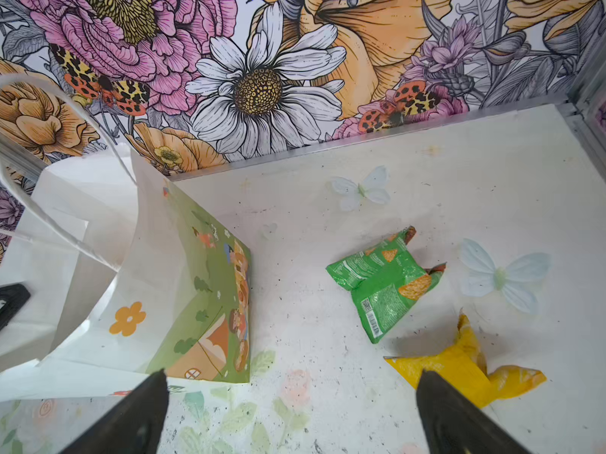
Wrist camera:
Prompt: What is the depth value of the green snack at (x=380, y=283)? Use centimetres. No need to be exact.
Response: 34 cm or so.

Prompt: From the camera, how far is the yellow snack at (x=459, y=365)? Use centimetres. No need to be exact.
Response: Depth: 25 cm.

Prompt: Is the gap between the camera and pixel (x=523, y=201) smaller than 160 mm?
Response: No

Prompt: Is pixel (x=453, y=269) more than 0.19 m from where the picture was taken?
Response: Yes

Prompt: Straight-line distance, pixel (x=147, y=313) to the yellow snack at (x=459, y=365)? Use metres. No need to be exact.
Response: About 0.29 m, straight-line.

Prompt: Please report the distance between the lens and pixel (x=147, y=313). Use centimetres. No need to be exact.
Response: 20 cm, roughly.

